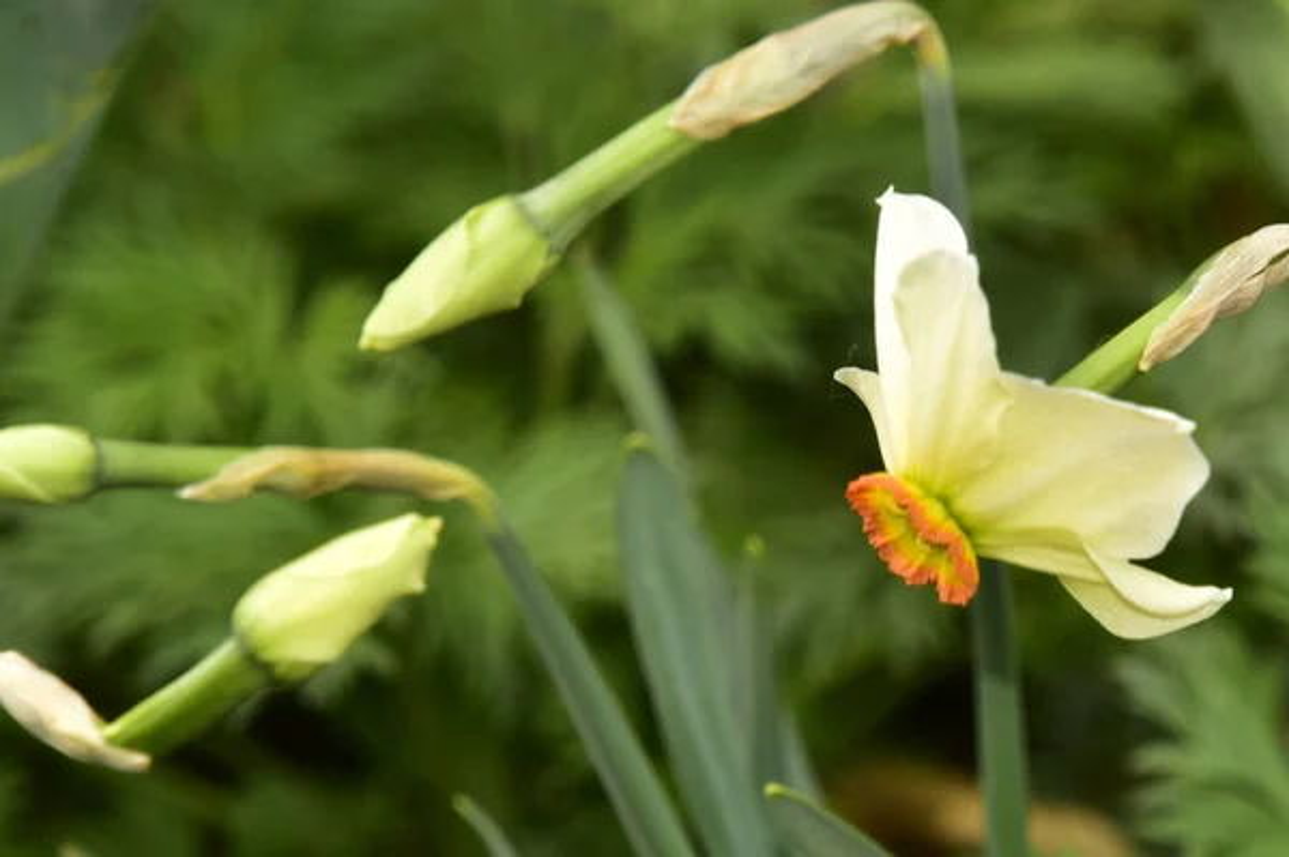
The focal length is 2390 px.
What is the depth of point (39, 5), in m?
0.41
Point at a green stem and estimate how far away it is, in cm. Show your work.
Pixel: (604, 177)
Opposite edges: (538, 224), (675, 129)
Apparent size = sqrt((675 - 538)^2 + (224 - 129)^2) = 167 px
Actual size: about 2.2 cm
Distance = focal length * actual size / apparent size = 2390 * 2.2 / 167 = 31.5 cm
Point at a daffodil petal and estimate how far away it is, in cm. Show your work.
Pixel: (890, 263)
Opposite edges: (888, 467), (916, 196)
Apparent size = sqrt((916 - 888)^2 + (467 - 196)^2) = 272 px
Actual size: about 3.2 cm
Distance = focal length * actual size / apparent size = 2390 * 3.2 / 272 = 28.1 cm
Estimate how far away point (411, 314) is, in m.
0.30
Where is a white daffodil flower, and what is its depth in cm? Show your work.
Pixel: (1008, 449)
Opposite edges: (879, 200), (1171, 630)
Apparent size = sqrt((1171 - 879)^2 + (630 - 200)^2) = 520 px
Actual size: about 6.2 cm
Distance = focal length * actual size / apparent size = 2390 * 6.2 / 520 = 28.5 cm
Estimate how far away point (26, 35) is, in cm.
41.3
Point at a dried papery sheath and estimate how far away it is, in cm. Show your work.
Pixel: (340, 475)
Opposite edges: (183, 488), (482, 480)
Apparent size = sqrt((482 - 183)^2 + (488 - 480)^2) = 299 px
Actual size: about 3.9 cm
Distance = focal length * actual size / apparent size = 2390 * 3.9 / 299 = 31.2 cm
